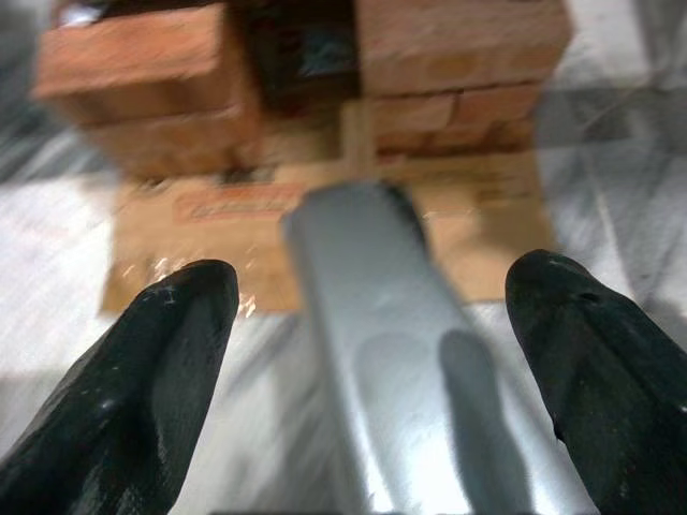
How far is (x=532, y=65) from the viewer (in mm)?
455

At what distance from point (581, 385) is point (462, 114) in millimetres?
503

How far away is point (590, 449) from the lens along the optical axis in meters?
0.071

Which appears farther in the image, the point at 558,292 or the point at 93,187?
the point at 93,187

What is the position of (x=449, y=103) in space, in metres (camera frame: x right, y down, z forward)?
(0.120, -0.178, 0.504)

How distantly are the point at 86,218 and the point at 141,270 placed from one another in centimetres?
13.9

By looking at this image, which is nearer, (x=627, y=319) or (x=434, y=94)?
(x=627, y=319)

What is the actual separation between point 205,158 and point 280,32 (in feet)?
1.002

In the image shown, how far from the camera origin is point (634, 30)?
664 mm

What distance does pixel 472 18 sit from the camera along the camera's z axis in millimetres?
436

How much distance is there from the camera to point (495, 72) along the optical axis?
0.461 m

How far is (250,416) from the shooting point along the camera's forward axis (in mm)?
523

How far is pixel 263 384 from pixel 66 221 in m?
0.405

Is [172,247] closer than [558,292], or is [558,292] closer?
[558,292]

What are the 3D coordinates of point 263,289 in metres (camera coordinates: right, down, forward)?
(-0.108, 0.041, 0.579)

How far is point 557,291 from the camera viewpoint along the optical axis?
0.080 meters

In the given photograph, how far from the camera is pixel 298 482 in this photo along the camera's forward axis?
0.491 metres

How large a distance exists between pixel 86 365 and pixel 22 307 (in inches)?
27.77

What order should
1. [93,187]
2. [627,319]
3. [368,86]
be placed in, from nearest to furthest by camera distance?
1. [627,319]
2. [368,86]
3. [93,187]

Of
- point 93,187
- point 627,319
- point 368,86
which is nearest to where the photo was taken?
point 627,319

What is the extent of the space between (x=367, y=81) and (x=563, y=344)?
440mm

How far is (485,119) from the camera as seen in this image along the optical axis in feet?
1.765

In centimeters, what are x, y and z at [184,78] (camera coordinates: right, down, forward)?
(-17.1, -19.0, 46.3)
